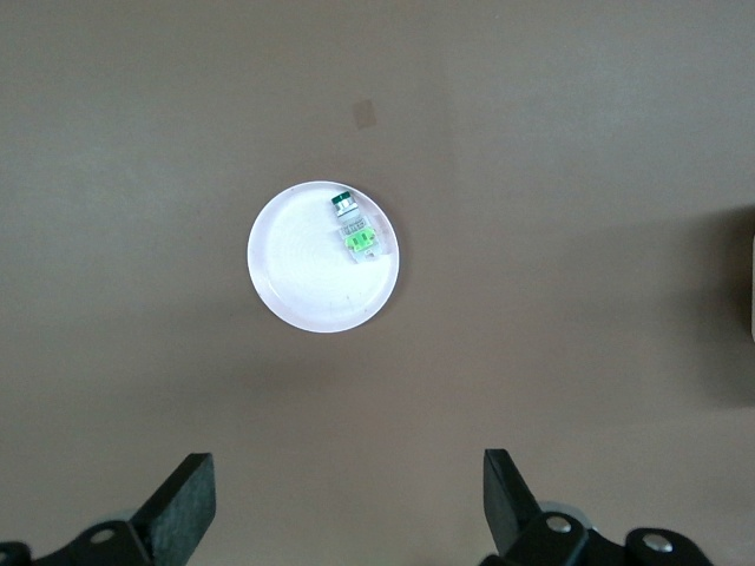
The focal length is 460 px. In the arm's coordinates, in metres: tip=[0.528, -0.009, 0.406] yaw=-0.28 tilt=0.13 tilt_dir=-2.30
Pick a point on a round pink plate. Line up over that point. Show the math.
Round pink plate: pixel (300, 276)
Spot straight below the gripper: (391, 270)
Gap right in the picture: about -0.115 m
Gap up in the picture: about -0.008 m
Picture right, in the arm's axes = (cos(yaw), sin(yaw)) = (cos(-0.28), sin(-0.28)) = (0.961, -0.276)
Picture up, in the arm's axes = (-sin(yaw), cos(yaw)) = (0.276, 0.961)
Move = gap right * picture right + gap up * picture up = -0.115 * (0.961, -0.276) + (-0.008) * (0.276, 0.961) = (-0.113, 0.024) m
Target = tip + move = (0.528, -0.009) + (-0.113, 0.024) = (0.415, 0.015) m
Distance to move = sqrt((-0.113)^2 + 0.024^2) = 0.116 m
Lined up to begin with (within 0.02 m)? 0.116 >= 0.02, so no
